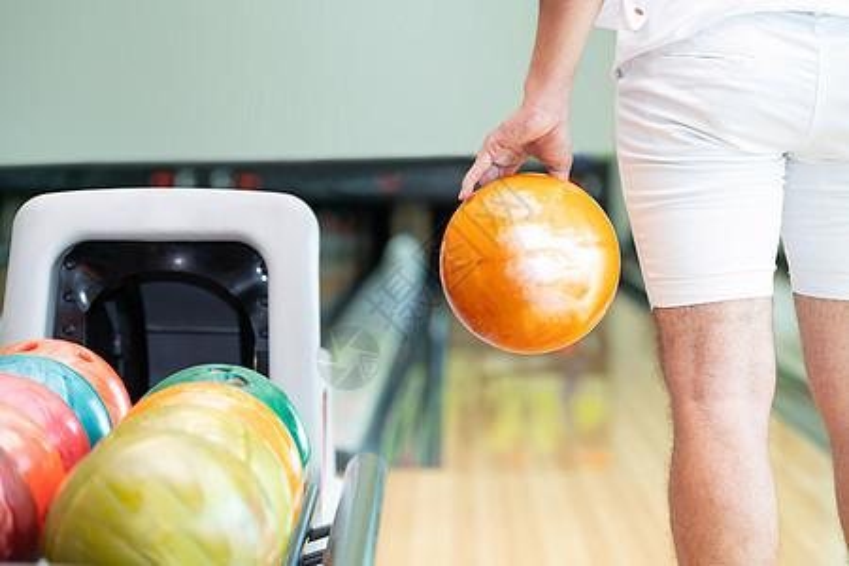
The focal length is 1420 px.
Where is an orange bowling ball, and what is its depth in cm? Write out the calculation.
Pixel: (529, 263)
Endpoints: (440, 270), (617, 257)
Size in the image = √((617 - 440)² + (270 - 257)²) = 177 px
Actual size ≈ 21.6 cm
Depth = focal length × actual size / size in the image = 1420 × 21.6 / 177 = 173.3 cm
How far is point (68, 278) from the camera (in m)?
2.02
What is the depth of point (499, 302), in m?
1.72
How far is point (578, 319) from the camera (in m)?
1.75
